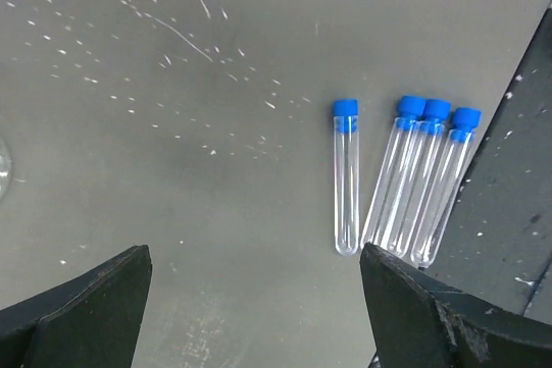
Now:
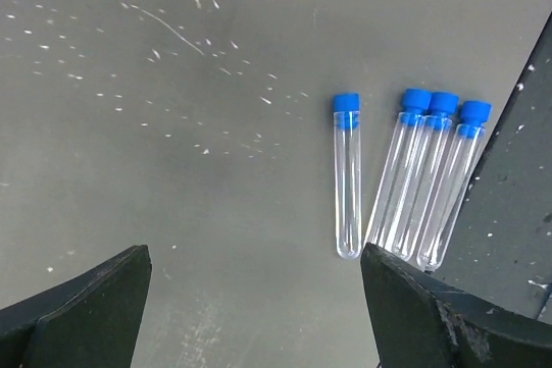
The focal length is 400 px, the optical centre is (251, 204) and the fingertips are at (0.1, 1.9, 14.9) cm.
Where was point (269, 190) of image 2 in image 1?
[272, 190]
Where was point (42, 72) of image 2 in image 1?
[59, 76]
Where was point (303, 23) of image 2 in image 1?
[306, 34]
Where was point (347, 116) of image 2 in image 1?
[346, 121]
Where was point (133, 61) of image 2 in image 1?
[145, 66]
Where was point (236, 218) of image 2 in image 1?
[240, 216]
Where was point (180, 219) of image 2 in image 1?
[187, 216]
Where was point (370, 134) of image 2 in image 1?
[368, 137]
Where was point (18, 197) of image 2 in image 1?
[35, 193]
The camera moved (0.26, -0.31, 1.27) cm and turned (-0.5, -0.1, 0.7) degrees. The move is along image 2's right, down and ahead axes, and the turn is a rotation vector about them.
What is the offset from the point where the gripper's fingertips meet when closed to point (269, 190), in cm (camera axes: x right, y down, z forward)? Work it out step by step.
Match in image 1: (272, 190)
Lens distortion: small
With the camera's turn undone = (272, 190) rotated by (0.5, 0.1, -0.7) degrees = (273, 186)
Shift in x = 273 - 269 = 4 px, too small to triangulate
Depth ≈ 21.4 cm
Right of the camera = (x - centre x) × depth / focal length = (269 - 251) × 21.4 / 400 = 1.0 cm
Down from the camera = (y - centre y) × depth / focal length = (190 - 204) × 21.4 / 400 = -0.7 cm
From the fingertips = (right, down, depth) - fingertips = (1.0, -0.7, 21.4) - (0.1, 1.9, 14.9) = (0.9, -2.6, 6.5) cm
Would closing now pinch that exact spot? no
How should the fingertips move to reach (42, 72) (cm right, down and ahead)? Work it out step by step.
Match in image 1: (59, 76)
Lens distortion: small
With the camera's turn undone = (59, 76) rotated by (0.5, 0.1, -0.7) degrees = (58, 75)
Shift in x = 58 - 42 = 16 px
Pixels from centre = 58 - 251 = -193 px
Depth = (focal length × move right - pixels from centre × move ahead) / shift = (400 × 0.26 - (-193) × 1.27) / 16 = (104 - (-245.11)) / 16 = 349.11 / 16 = 21.8 cm
Right of the camera ≈ -11.5 cm
Down from the camera ≈ -7.3 cm
From the fingertips = (right, down, depth) - fingertips = (-11.5, -7.3, 21.8) - (0.1, 1.9, 14.9) = (-11.6, -9.2, 6.9) cm
Would closing now pinch that exact spot? no
